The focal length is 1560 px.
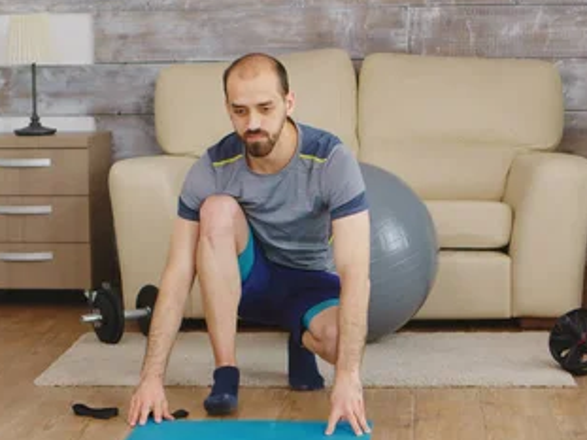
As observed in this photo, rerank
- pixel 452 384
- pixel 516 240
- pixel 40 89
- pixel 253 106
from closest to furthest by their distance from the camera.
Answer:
pixel 253 106 < pixel 452 384 < pixel 516 240 < pixel 40 89

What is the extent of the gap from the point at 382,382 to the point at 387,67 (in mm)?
1754

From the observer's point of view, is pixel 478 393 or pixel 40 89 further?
pixel 40 89

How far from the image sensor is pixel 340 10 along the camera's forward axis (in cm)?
607

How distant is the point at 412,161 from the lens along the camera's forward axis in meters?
5.70

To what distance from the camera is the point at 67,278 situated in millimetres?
5754

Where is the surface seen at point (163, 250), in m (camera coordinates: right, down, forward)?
(-0.44, 0.10, 5.22)

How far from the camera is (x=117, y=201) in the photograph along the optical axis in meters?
5.23

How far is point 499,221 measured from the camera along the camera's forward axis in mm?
5235

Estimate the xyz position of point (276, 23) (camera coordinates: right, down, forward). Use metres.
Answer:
(-0.07, -0.76, 6.09)

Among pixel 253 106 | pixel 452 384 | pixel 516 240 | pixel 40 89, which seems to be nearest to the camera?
pixel 253 106

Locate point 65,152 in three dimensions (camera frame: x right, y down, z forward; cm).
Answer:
(-84, -25, 571)

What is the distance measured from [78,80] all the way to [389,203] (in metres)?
2.01

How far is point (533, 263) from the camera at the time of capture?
5.21 m

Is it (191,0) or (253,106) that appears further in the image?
(191,0)

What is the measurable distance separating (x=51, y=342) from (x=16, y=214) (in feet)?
2.52

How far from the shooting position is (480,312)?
524 centimetres

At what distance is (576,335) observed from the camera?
4.53 metres

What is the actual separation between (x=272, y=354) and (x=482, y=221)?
35.5 inches

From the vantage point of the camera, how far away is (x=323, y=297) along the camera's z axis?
4074 mm

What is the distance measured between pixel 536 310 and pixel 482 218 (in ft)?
1.19

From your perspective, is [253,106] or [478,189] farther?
[478,189]

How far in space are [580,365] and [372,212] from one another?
0.74m
